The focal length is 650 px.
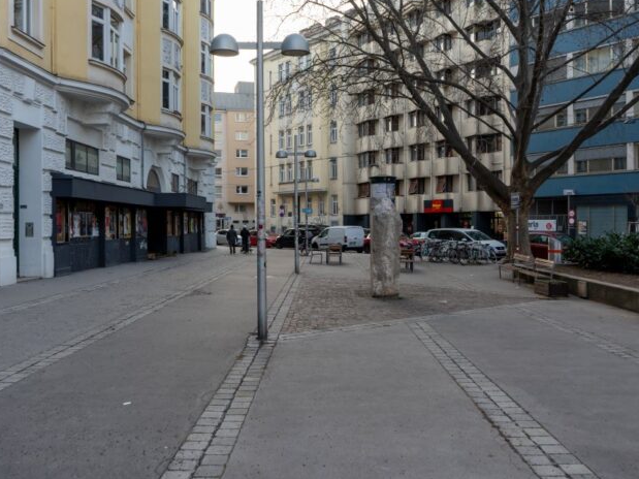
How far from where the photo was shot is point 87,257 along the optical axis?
21.6m

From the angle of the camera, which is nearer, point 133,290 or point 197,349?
point 197,349

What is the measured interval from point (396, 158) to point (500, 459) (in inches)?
2058

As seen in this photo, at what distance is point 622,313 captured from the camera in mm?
11781

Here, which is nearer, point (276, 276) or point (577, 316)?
point (577, 316)

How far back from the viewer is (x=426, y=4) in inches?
760

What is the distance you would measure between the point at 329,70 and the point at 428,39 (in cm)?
459

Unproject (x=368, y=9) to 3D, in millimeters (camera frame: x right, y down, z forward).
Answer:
(1435, -6778, 19054)

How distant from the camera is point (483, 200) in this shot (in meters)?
47.4

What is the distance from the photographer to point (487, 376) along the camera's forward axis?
265 inches

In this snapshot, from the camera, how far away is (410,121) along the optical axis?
51598mm

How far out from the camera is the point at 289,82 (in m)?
17.5

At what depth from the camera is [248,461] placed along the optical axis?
4263mm

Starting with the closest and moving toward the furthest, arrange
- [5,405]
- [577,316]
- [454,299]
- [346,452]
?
[346,452], [5,405], [577,316], [454,299]

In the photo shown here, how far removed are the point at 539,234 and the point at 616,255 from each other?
11547mm

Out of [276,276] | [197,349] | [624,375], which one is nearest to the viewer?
[624,375]

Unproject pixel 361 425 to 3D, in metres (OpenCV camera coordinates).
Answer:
(0.33, 1.43, 5.00)

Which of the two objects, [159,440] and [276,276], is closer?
[159,440]

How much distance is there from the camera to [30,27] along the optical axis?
17819mm

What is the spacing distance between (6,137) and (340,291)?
902 cm

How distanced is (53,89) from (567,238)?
51.8 ft

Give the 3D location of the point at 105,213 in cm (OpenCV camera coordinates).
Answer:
(-753, -93, 2317)

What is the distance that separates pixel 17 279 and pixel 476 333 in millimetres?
12810
